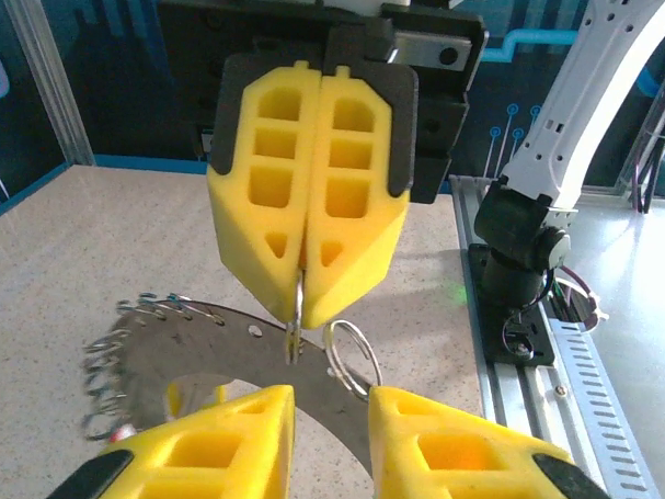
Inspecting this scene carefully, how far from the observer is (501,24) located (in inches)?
23.97

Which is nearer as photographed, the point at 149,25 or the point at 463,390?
the point at 463,390

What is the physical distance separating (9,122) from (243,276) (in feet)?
2.688

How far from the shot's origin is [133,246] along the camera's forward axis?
595 mm

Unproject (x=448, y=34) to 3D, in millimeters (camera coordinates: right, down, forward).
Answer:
(37, -68, 135)

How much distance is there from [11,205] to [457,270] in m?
0.713

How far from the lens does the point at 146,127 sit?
80.6cm

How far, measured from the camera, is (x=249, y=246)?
0.322 feet

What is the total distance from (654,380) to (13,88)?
985 mm

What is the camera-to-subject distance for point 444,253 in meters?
0.589

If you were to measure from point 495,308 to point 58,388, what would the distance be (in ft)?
1.536

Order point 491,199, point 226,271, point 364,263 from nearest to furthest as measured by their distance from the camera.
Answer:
point 364,263 → point 491,199 → point 226,271

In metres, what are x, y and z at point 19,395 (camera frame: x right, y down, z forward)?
(-0.303, 0.141, 0.401)

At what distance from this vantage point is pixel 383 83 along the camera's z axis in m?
0.113

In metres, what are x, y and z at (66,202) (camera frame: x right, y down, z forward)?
(-0.438, -0.078, 0.689)

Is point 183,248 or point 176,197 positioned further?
point 176,197

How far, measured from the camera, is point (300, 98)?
0.110 m

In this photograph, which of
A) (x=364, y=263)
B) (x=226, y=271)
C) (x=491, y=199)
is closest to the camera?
(x=364, y=263)

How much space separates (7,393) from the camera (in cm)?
40.2

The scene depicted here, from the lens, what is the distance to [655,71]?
619mm

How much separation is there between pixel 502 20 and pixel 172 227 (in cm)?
56.4

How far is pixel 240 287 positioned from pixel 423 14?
43.8cm

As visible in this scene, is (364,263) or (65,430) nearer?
(364,263)
